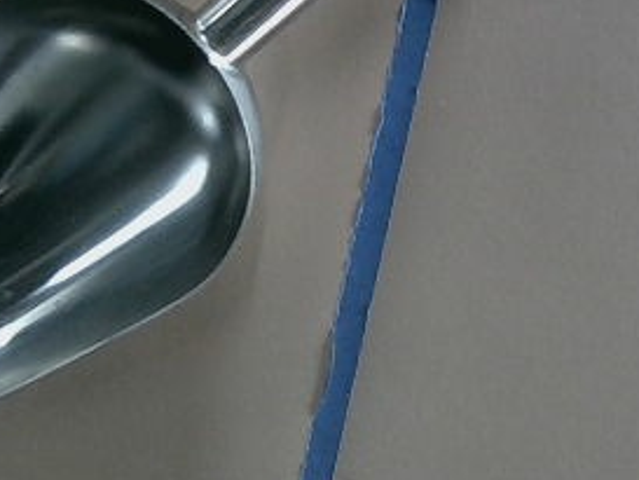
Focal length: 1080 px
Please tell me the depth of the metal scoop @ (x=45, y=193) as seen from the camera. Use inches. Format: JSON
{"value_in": 12.3}

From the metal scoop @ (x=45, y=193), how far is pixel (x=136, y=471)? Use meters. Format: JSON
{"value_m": 0.102}

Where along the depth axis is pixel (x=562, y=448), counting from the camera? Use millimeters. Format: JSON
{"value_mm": 346}

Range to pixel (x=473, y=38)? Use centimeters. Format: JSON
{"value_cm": 32.3}

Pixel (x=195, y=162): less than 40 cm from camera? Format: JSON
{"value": true}

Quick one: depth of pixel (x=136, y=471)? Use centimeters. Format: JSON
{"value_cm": 36.0}

